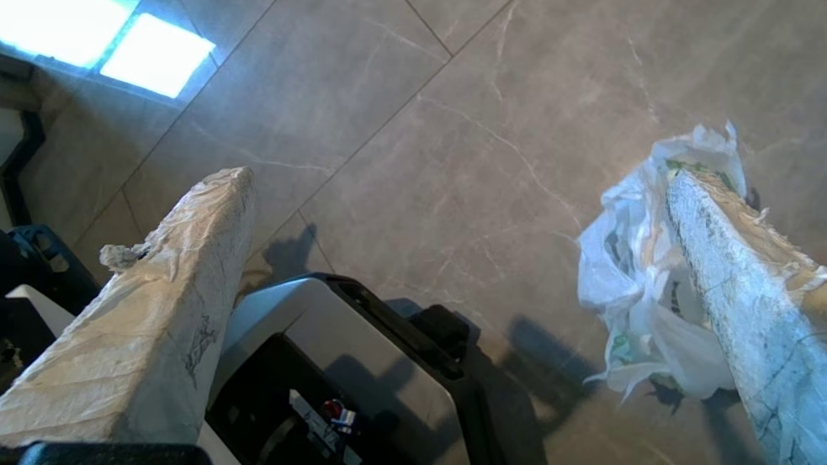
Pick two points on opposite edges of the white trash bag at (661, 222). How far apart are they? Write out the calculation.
Physical size ≈ 24.1 cm
Endpoints: (652, 376), (667, 138)
Apparent size = √((667 - 652)² + (376 - 138)²) = 238 px
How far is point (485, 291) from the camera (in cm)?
88.5
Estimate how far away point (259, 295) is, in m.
0.770
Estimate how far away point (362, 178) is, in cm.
102.3
